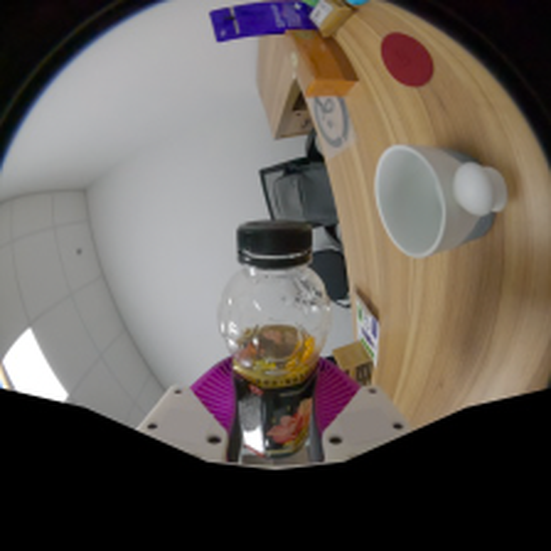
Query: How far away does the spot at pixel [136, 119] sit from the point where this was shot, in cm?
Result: 115.2 centimeters.
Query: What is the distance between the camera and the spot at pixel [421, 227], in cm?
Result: 15.6 centimeters or so.
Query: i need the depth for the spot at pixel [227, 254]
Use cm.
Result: 161.5 centimeters or so.
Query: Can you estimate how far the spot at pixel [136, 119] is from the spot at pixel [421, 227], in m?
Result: Roughly 2.136 meters in a straight line.
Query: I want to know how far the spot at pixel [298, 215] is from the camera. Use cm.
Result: It's about 111.9 centimeters away.
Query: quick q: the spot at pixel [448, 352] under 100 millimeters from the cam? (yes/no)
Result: no
